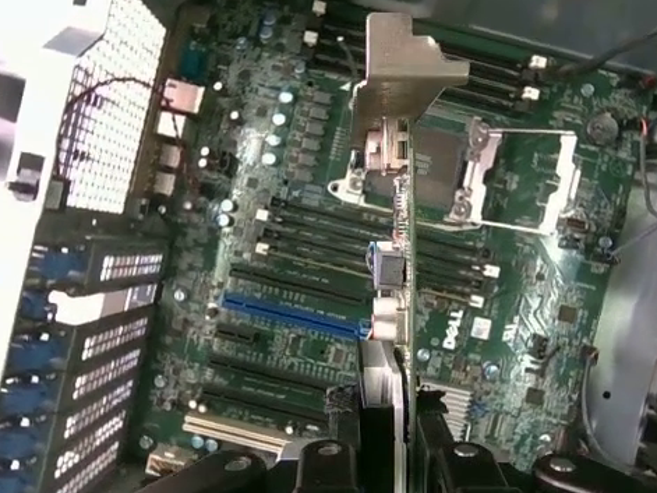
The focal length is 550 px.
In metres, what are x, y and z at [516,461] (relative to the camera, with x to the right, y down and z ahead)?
(0.124, 0.142, 0.354)

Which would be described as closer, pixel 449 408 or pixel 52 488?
pixel 52 488

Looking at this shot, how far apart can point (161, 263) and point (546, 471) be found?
0.298m

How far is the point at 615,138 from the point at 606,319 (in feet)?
0.398

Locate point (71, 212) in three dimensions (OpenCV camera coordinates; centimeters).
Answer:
(-12.4, -1.6, 27.0)

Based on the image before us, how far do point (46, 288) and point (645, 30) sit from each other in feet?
1.105

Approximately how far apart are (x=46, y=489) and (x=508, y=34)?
14.34 inches

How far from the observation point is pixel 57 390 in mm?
260

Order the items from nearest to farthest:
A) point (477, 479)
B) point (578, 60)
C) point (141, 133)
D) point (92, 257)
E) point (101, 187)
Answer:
point (477, 479) < point (92, 257) < point (101, 187) < point (141, 133) < point (578, 60)

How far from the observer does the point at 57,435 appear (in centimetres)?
26.6

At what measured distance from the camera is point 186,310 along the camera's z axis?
36.6 cm

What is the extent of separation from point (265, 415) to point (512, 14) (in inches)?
11.57

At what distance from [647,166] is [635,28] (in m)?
0.109

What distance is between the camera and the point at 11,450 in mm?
247

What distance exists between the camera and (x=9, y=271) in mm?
218

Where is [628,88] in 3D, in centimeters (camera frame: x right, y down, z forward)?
(19.8, -10.4, 35.1)

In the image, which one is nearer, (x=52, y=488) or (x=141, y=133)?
(x=52, y=488)

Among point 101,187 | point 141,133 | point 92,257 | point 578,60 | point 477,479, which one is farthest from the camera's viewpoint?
point 578,60

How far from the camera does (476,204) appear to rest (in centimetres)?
34.5

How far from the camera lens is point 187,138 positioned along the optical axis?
0.350 m

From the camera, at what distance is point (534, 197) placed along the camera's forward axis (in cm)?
35.4

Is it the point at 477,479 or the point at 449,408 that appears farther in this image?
the point at 449,408

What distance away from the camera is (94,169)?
283mm
